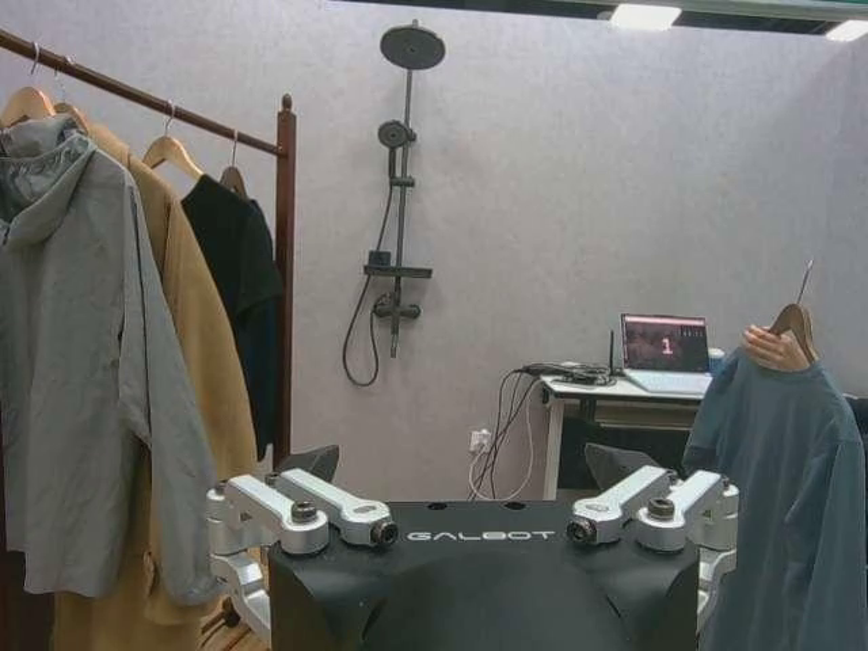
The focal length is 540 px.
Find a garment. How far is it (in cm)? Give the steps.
Location: (95, 380)
Edges: (93, 145), (115, 584)
Size in pixels = sqrt((115 - 93)^2 + (584 - 145)^2) = 440 px
Actual size ≈ 64.1 cm
Distance from the camera = focal length * actual size / size in pixels = 540 * 64.1 / 440 = 78.7 cm
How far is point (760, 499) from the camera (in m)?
0.99
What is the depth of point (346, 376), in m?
2.32
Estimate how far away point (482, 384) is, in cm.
233.3
